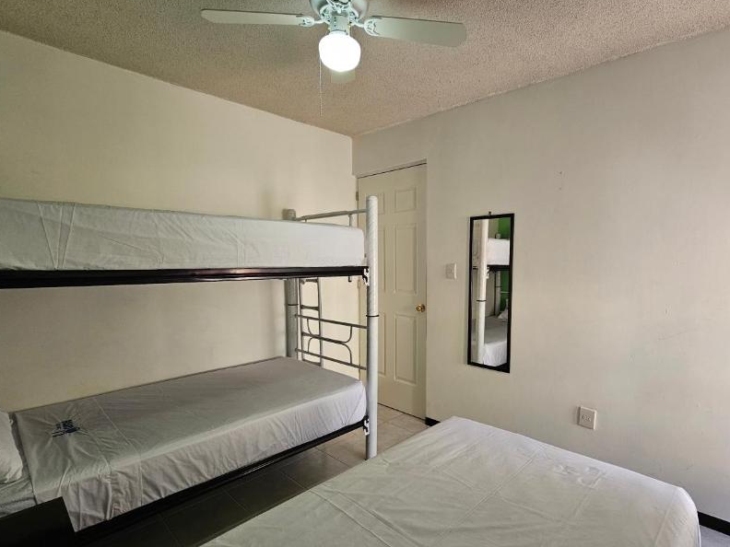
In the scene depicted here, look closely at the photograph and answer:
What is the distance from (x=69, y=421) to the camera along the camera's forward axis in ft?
6.43

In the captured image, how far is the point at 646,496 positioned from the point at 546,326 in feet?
4.20

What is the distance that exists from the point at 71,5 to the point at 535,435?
337cm

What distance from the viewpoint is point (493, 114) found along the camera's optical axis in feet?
8.47

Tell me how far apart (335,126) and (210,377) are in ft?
7.48

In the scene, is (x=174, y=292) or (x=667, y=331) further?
(x=174, y=292)

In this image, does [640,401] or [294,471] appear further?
[294,471]

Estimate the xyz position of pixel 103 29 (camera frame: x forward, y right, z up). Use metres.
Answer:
(2.11, -1.27, 1.20)

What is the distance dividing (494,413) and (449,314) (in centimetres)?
81

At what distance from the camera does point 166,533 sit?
192cm

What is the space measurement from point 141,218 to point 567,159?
228 centimetres

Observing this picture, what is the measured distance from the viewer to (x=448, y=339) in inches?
113

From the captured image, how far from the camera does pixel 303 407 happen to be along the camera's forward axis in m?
2.09

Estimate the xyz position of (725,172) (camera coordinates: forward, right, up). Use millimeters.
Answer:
(1656, 1763, 491)

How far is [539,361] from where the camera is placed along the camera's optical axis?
2.32m

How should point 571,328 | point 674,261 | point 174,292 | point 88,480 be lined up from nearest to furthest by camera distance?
point 88,480 → point 674,261 → point 571,328 → point 174,292

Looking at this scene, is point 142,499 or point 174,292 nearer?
point 142,499

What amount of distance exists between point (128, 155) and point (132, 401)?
150 cm

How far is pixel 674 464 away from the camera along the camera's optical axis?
5.78 ft

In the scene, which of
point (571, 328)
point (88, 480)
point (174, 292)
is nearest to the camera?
point (88, 480)

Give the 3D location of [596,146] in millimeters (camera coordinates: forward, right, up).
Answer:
(2085, 1366, 736)

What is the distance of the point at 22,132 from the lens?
2.26m

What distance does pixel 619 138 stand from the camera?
6.55 ft
